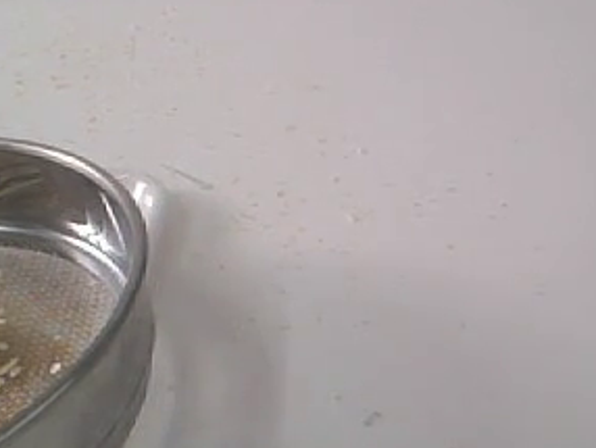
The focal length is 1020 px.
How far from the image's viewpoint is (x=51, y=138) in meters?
0.544

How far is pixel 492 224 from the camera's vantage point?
459 mm

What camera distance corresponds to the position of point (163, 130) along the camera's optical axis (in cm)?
54.4

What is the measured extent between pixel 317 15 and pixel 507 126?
178 mm

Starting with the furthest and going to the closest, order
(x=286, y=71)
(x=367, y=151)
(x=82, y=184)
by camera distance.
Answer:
(x=286, y=71)
(x=367, y=151)
(x=82, y=184)

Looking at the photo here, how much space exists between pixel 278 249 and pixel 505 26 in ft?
0.830

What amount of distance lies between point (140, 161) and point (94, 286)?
11.5cm

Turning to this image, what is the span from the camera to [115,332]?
32.3 cm

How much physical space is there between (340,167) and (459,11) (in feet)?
0.633

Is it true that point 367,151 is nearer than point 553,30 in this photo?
Yes

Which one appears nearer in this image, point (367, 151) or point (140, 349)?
point (140, 349)

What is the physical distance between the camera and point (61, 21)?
670mm

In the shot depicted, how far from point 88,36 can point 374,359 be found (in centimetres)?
34.9

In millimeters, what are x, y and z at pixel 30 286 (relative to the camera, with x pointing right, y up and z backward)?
(-110, -26, -419)

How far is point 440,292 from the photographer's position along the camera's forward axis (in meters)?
0.420

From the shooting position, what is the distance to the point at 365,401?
1.224 ft

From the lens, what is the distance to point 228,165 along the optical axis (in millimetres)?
511

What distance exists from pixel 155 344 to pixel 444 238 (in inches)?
5.35

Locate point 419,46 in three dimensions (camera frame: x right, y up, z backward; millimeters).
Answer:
(71, 103, -607)

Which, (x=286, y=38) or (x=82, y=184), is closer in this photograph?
(x=82, y=184)

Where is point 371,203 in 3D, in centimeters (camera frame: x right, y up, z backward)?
(3.4, 1.0, -47.6)

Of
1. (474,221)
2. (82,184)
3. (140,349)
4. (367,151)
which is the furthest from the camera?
(367,151)

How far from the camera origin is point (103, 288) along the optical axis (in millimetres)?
418
